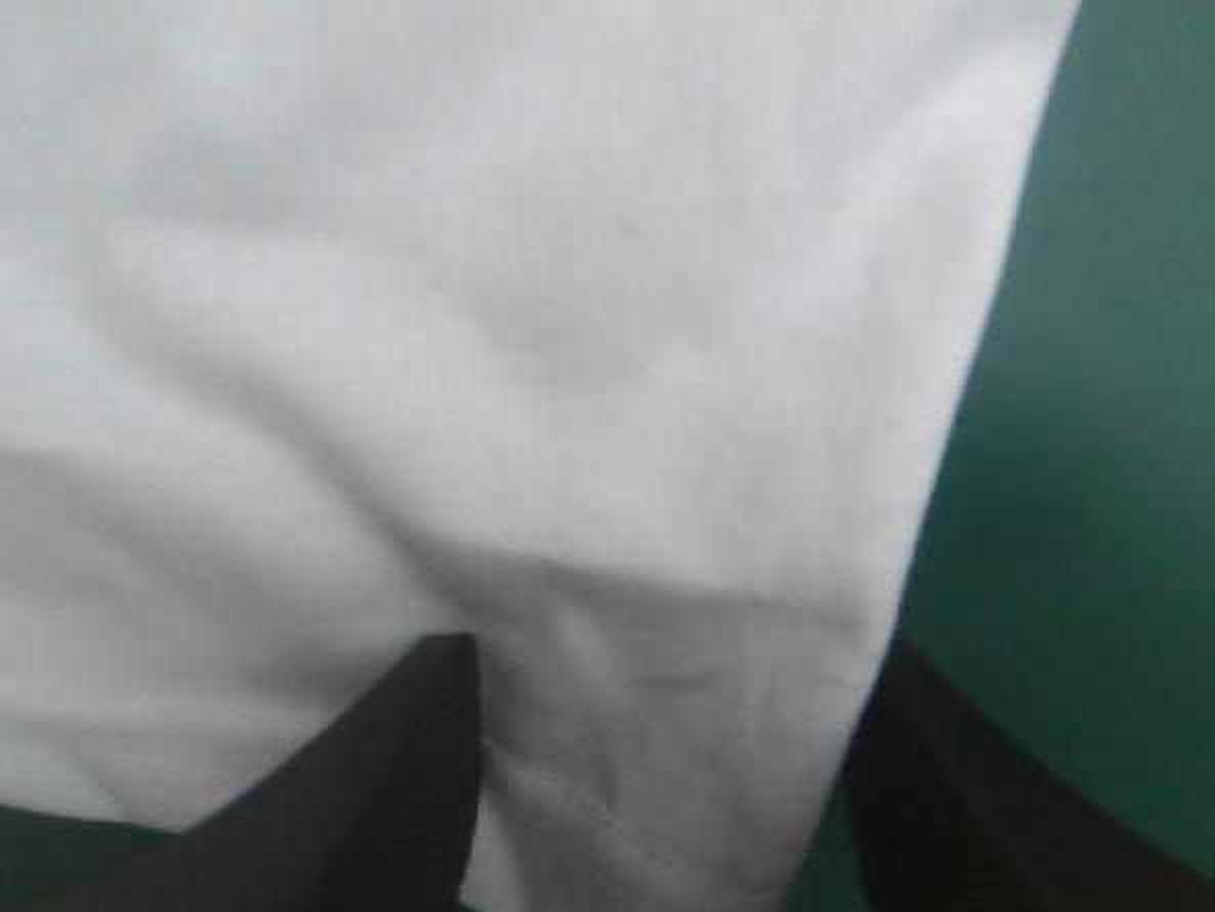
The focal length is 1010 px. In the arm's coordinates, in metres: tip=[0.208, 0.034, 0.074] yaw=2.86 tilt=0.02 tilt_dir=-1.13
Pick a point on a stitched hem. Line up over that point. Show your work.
Stitched hem: at (638, 831)
Going straight down, the gripper lands at: (664, 710)
Offset right in the image ~ -0.003 m
Offset up in the image ~ -0.013 m
Image right, in the arm's axes = (cos(yaw), sin(yaw)) = (cos(2.86), sin(2.86)) = (-0.961, 0.278)
Image up, in the arm's axes = (-sin(yaw), cos(yaw)) = (-0.278, -0.961)
Move = offset right * image right + offset up * image up = -0.003 * (-0.961, 0.278) + (-0.013) * (-0.278, -0.961) = (0.006, 0.012) m
Goal = tip + move = (0.208, 0.034) + (0.006, 0.012) = (0.214, 0.046) m
Distance to move = sqrt(0.006**2 + 0.012**2) = 0.013 m
Lined up before moving (within 0.02 m)? 0.013 < 0.02, so yes
